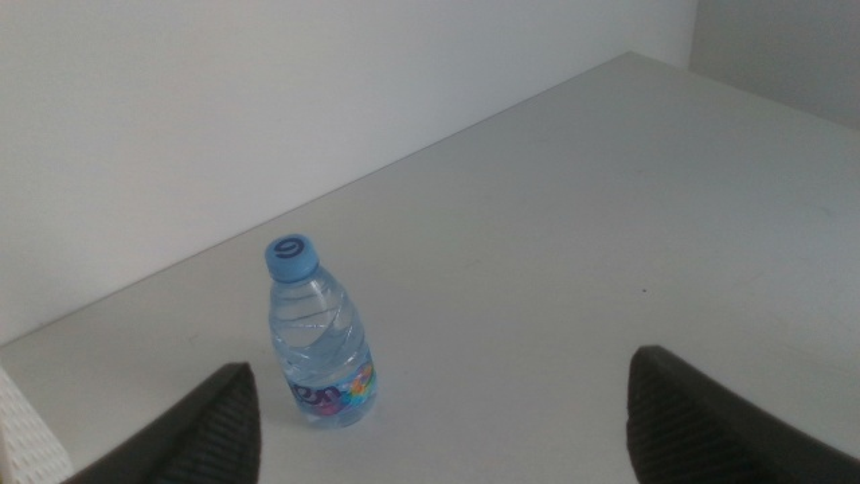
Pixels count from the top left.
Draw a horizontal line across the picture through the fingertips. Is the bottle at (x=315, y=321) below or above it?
above
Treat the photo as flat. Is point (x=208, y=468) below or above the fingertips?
below
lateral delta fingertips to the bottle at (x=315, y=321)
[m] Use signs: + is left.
+0.084
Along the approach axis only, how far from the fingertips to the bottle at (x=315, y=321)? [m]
0.275
